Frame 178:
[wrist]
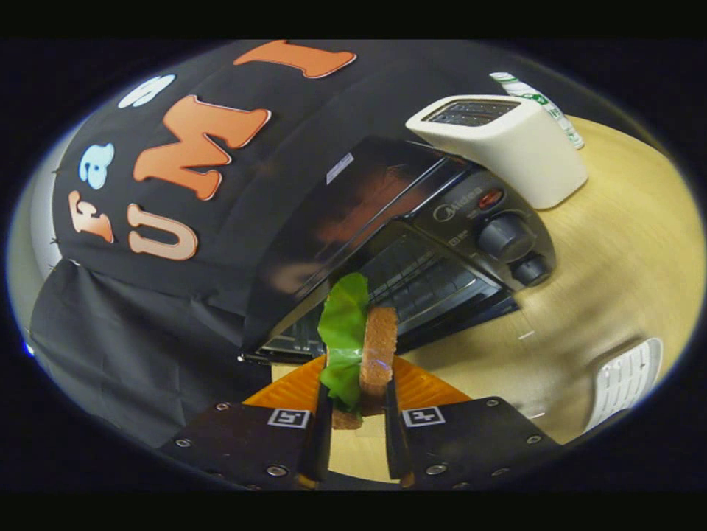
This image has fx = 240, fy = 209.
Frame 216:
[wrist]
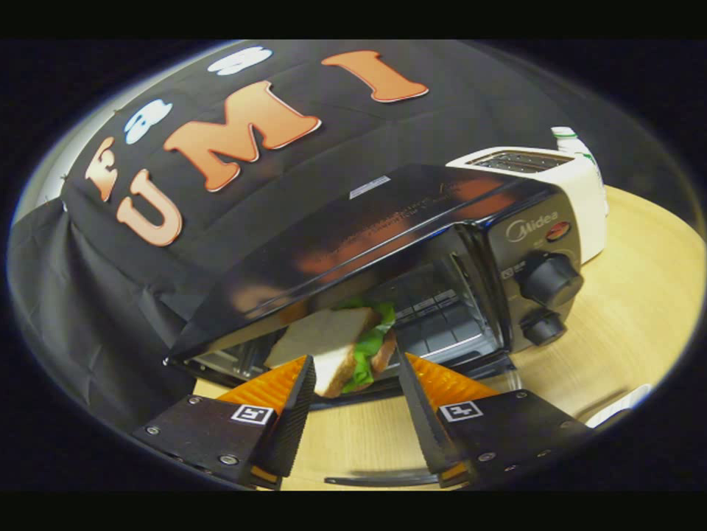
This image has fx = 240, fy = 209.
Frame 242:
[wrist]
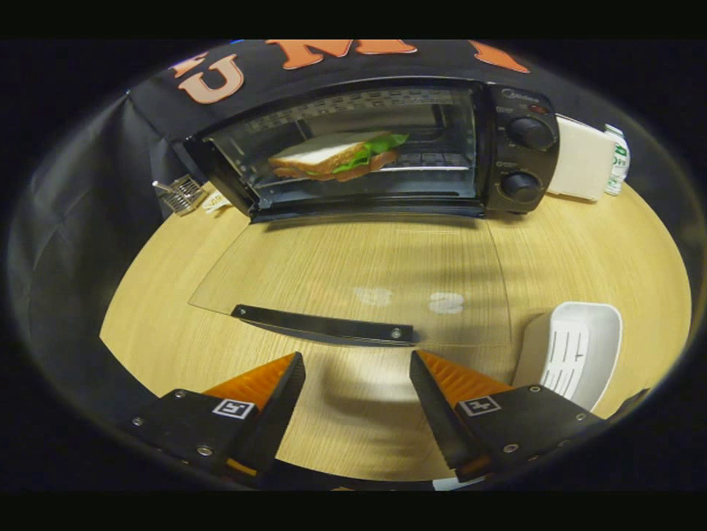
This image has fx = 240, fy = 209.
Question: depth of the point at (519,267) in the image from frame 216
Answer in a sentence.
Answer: From the lens, the point at (519,267) in the image from frame 216 is about 9.9 centimeters away.

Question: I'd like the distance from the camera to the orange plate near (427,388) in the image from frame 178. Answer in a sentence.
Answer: Looking through the camera, the orange plate near (427,388) in the image from frame 178 is about 9.3 centimeters away.

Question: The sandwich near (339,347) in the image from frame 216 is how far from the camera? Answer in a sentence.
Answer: The z-distance from the camera to the sandwich near (339,347) in the image from frame 216 is 19.5 centimeters.

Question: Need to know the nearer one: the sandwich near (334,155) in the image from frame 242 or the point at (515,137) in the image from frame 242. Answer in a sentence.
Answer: Between the point at (515,137) in the image from frame 242 and the sandwich near (334,155) in the image from frame 242, the nearer to the camera turns out to be the point at (515,137) in the image from frame 242.

